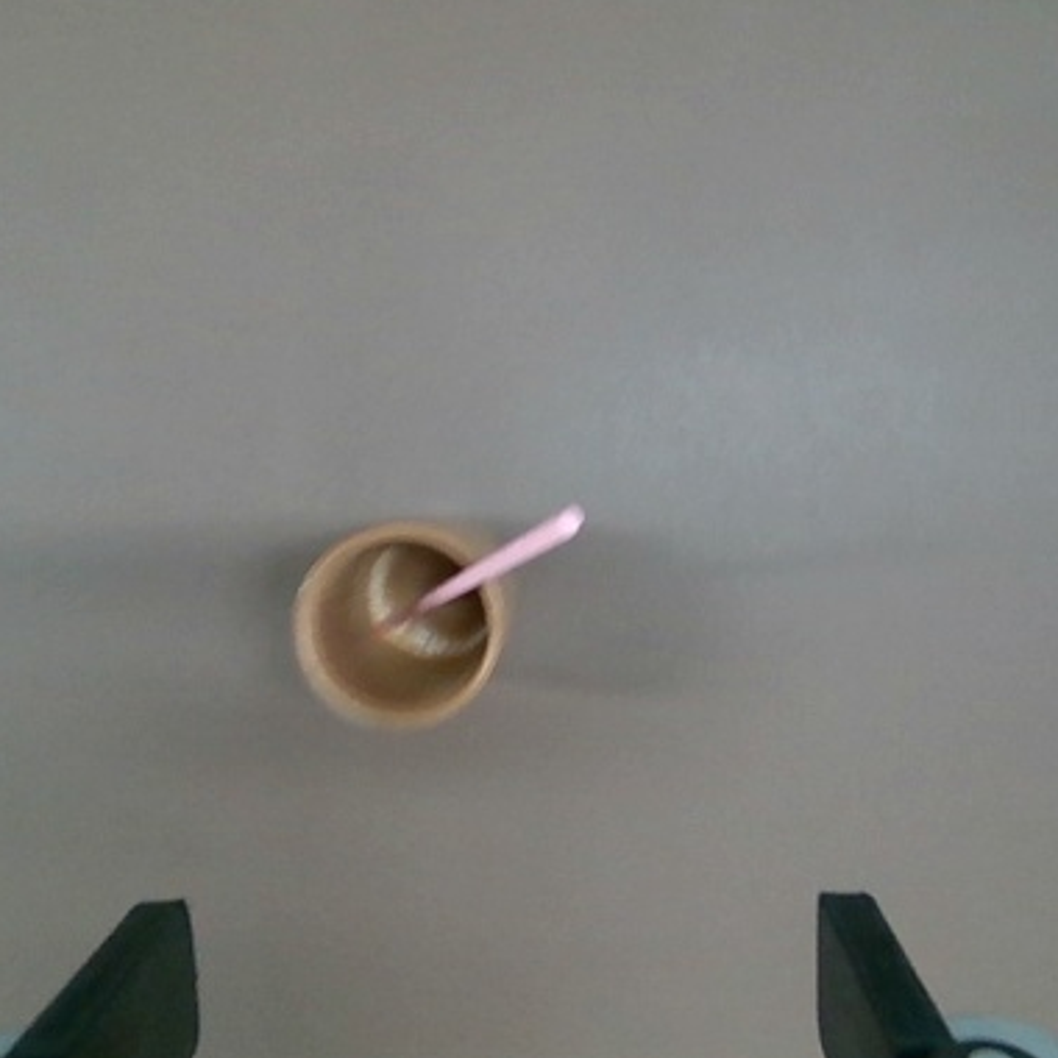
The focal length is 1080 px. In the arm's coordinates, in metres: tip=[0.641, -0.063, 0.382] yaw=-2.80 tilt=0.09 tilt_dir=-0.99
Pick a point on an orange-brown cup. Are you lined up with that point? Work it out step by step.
Orange-brown cup: pixel (388, 672)
Spot straight below the gripper: (566, 619)
Offset right in the image ≈ -0.080 m
Offset up in the image ≈ -0.016 m
Image right, in the arm's axes = (cos(yaw), sin(yaw)) = (cos(-2.80), sin(-2.80)) = (-0.942, -0.335)
Image up, in the arm's axes = (-sin(yaw), cos(yaw)) = (0.335, -0.942)
Move = offset right × image right + offset up × image up = -0.080 × (-0.942, -0.335) + (-0.016) × (0.335, -0.942) = (0.070, 0.042) m
Target = tip + move = (0.641, -0.063) + (0.070, 0.042) = (0.711, -0.021) m
Distance to move = √(0.070² + 0.042²) = 0.082 m
Lined up (within 0.02 m)? 0.082 ≥ 0.02, so no
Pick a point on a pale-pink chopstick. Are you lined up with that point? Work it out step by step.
Pale-pink chopstick: pixel (566, 522)
Spot straight below the gripper: (566, 619)
Offset right in the image ≈ 0.002 m
Offset up in the image ≈ 0.051 m
Image right, in the arm's axes = (cos(yaw), sin(yaw)) = (cos(-2.80), sin(-2.80)) = (-0.942, -0.335)
Image up, in the arm's axes = (-sin(yaw), cos(yaw)) = (0.335, -0.942)
Move = offset right × image right + offset up × image up = 0.002 × (-0.942, -0.335) + 0.051 × (0.335, -0.942) = (0.015, -0.049) m
Target = tip + move = (0.641, -0.063) + (0.015, -0.049) = (0.656, -0.112) m
Distance to move = √(0.015² + (-0.049)²) = 0.051 m
Lined up (within 0.02 m)? 0.051 ≥ 0.02, so no
